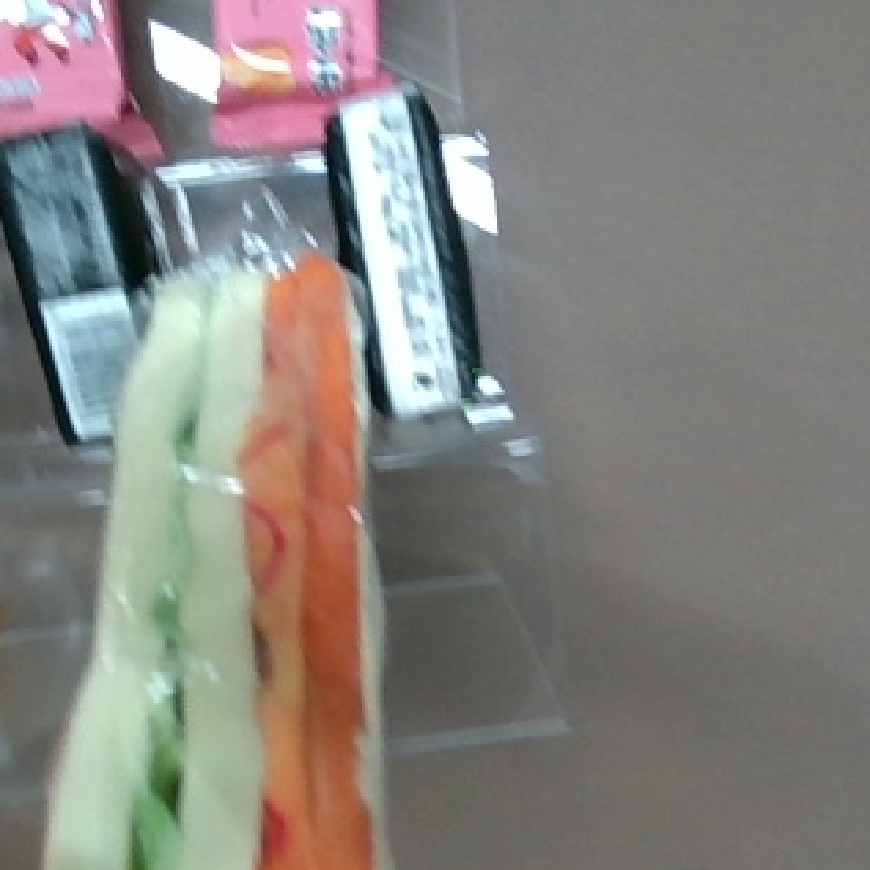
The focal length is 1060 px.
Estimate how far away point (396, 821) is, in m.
0.426
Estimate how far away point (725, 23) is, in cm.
38.1
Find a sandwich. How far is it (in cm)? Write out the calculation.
Pixel: (229, 660)
Edges: (81, 687), (383, 696)
Span in the image = sqrt((383 - 81)**2 + (696 - 687)**2) = 302 px
Real span ~ 5.1 cm
Distance = focal length * real span / span in the image = 1060 * 5.1 / 302 = 17.9 cm
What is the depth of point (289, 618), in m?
0.188
